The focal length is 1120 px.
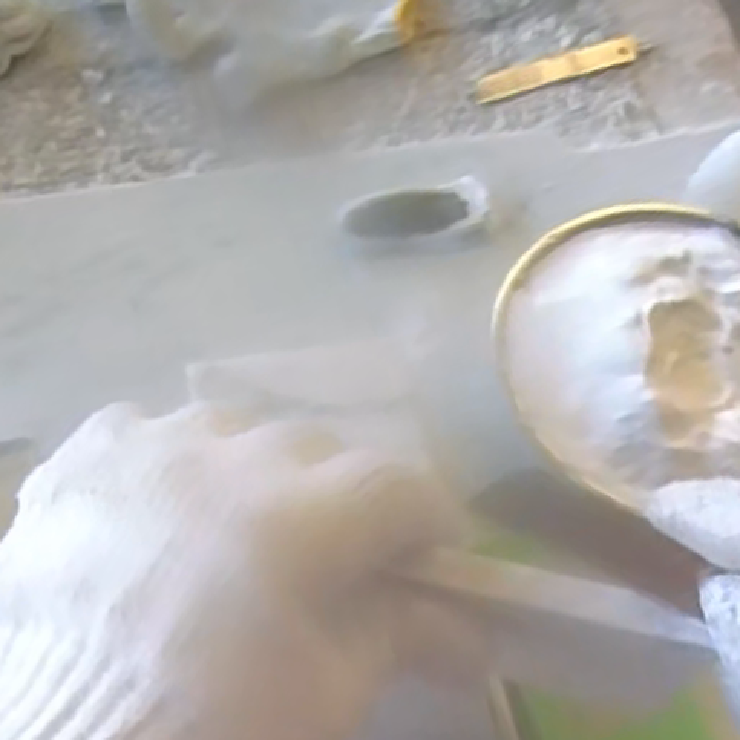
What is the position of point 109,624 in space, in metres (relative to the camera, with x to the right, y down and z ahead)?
(-0.054, 0.053, 0.234)

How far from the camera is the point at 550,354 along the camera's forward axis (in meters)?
0.462

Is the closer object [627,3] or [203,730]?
[203,730]

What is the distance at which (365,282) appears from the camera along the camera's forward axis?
1.681ft

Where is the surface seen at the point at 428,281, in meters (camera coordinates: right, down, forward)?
(0.027, -0.041, 0.517)

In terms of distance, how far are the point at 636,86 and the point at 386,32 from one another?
0.139 m

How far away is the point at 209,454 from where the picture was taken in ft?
0.848

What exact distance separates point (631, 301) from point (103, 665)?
0.984ft

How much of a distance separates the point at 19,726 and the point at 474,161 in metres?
0.393

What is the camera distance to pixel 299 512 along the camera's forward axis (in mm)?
244

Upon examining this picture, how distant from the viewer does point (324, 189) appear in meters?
0.536

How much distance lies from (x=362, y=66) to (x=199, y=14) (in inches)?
3.79

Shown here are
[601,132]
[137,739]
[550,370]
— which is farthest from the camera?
[601,132]

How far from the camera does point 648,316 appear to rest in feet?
1.521

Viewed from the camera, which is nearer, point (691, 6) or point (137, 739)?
point (137, 739)

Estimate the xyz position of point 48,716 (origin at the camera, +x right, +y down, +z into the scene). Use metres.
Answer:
(-0.066, 0.071, 0.233)

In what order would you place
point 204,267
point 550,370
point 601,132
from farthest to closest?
point 601,132, point 204,267, point 550,370

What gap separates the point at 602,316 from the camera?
468 mm

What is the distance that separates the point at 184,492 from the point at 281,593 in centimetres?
3.0

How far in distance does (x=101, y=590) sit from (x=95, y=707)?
0.023 metres

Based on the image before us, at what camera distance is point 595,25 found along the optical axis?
0.628 m

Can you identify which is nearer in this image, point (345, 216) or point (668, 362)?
point (668, 362)

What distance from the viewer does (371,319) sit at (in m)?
0.502
